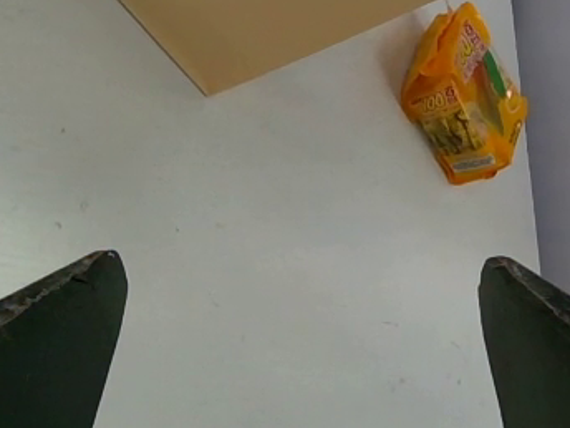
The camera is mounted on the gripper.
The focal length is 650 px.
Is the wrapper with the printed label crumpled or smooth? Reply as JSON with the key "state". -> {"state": "crumpled"}
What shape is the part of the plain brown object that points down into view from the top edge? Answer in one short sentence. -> It is a flat piece with straight edges meeting at a corner.
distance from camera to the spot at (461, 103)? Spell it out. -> Sixty-three centimetres
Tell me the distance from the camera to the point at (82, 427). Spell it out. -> Thirteen centimetres
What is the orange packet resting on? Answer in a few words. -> On the white surface.
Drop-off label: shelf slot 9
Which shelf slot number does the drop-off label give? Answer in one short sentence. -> The label gives shelf slot 9.
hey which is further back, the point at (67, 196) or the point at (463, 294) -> The point at (463, 294)
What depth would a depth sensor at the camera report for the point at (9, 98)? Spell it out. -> Thirty-six centimetres
